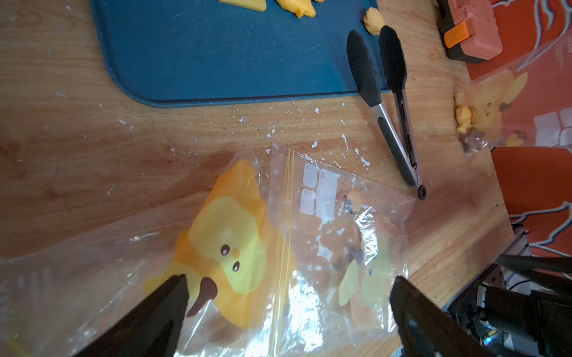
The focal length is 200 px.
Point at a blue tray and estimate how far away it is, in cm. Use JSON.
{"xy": [187, 52], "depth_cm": 19.0}
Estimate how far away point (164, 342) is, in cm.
8.1
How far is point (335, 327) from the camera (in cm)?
21.8
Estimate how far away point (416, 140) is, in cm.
35.5
